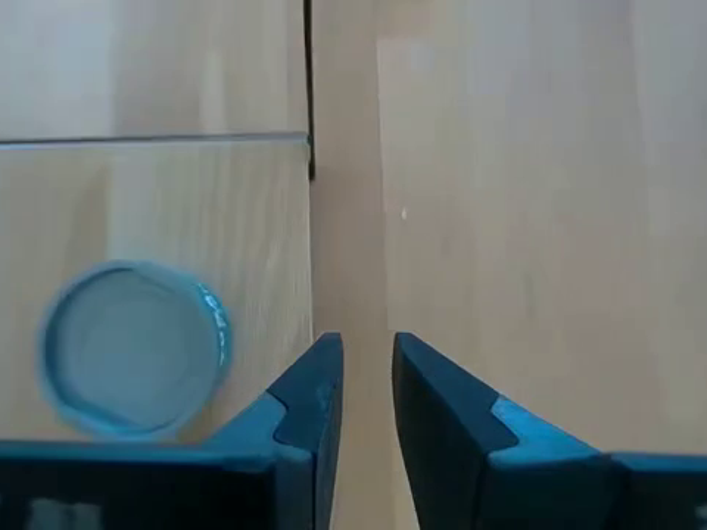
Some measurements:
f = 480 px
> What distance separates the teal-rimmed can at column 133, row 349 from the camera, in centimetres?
17.5 cm
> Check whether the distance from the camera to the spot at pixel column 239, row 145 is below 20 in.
yes
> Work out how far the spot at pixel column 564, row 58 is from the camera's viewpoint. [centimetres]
26.6 cm
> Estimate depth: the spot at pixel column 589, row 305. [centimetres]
25.6 cm
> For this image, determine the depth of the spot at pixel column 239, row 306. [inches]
7.8 in
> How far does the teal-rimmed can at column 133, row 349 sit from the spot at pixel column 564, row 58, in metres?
0.261 m
